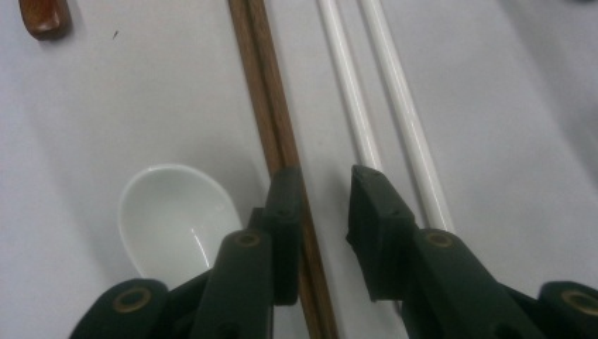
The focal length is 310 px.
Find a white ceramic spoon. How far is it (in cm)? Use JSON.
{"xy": [177, 212], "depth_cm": 10.7}
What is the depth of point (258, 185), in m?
0.122
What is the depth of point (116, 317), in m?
0.051
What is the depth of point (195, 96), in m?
0.124
